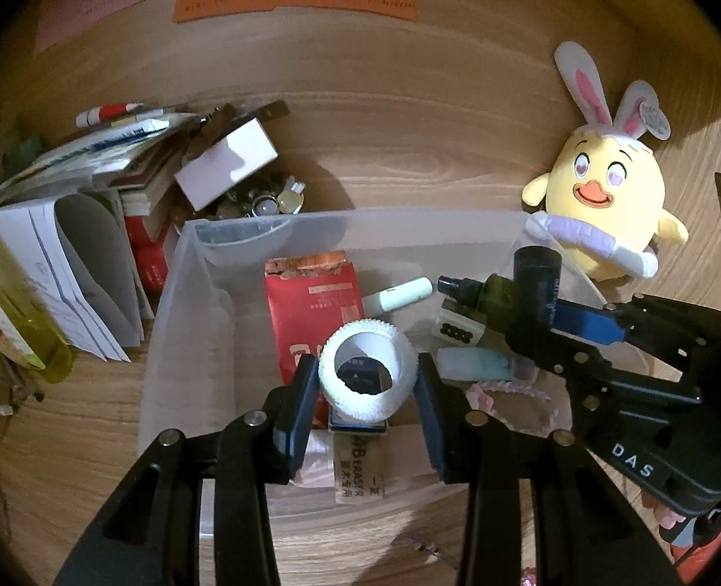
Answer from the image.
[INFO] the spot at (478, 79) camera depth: 8.8 inches
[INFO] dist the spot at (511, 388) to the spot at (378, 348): 4.7 inches
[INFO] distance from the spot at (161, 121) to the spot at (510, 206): 15.4 inches
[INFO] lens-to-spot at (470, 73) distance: 8.6 inches
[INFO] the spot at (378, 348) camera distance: 4.7 inches
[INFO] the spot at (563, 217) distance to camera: 9.7 inches
